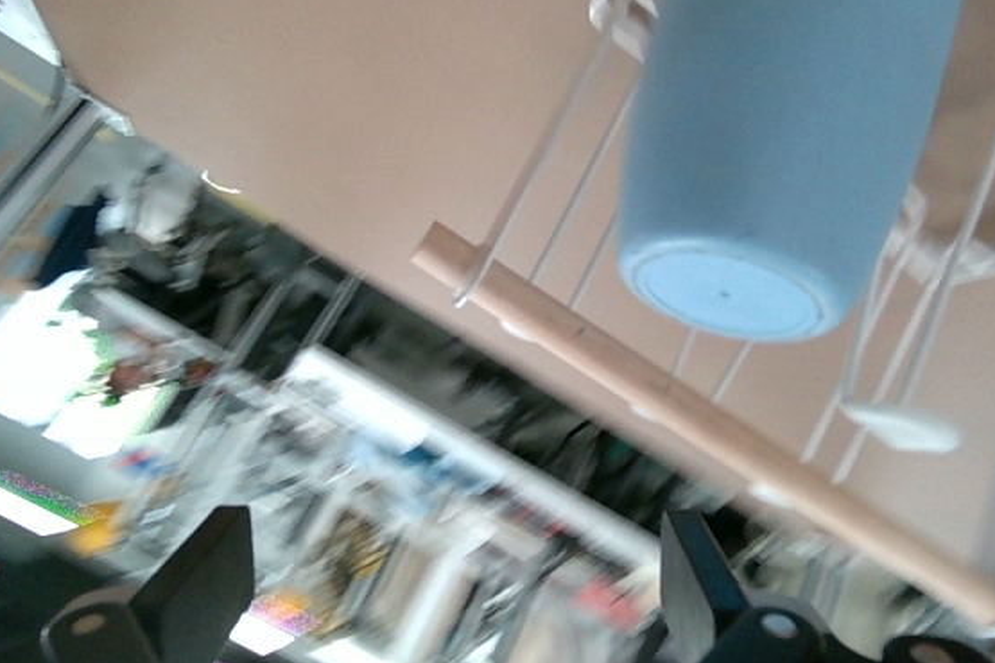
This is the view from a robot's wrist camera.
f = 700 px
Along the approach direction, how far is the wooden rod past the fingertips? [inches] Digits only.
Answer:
1.7
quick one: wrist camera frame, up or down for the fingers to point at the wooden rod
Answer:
up
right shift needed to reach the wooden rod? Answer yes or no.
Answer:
yes
